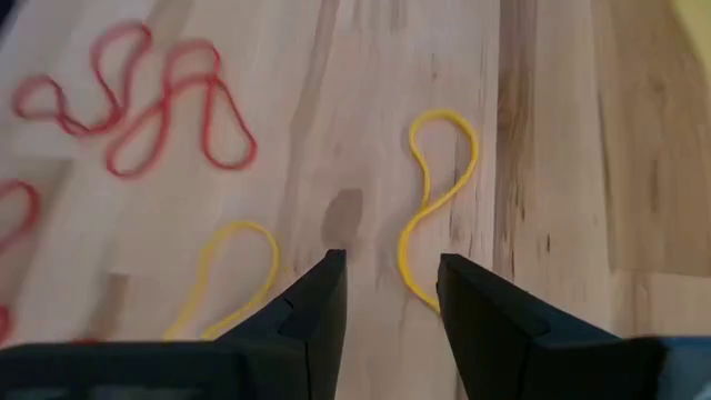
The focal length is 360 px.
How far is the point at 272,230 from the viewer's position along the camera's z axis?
165 mm

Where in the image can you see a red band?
(166,100)

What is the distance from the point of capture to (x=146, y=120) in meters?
0.20

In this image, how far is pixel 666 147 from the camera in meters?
0.15

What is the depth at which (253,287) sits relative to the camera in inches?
6.23

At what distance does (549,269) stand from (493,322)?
0.09 m

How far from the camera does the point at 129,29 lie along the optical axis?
22.0 cm

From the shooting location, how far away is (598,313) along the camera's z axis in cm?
13.6

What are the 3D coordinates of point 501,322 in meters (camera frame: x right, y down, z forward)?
(0.026, 0.023, 0.067)

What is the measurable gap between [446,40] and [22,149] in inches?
9.50

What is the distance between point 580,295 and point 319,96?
0.15 m

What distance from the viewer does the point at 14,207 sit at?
0.19 m

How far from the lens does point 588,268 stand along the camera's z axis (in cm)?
14.1

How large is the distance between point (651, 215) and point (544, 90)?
7.0 cm

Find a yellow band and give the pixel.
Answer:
[439,200]

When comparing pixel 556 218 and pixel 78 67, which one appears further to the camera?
pixel 78 67

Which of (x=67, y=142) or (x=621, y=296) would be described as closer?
(x=621, y=296)

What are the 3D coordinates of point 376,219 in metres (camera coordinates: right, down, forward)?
(0.006, 0.008, 0.160)

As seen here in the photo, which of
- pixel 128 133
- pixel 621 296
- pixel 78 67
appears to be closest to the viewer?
pixel 621 296
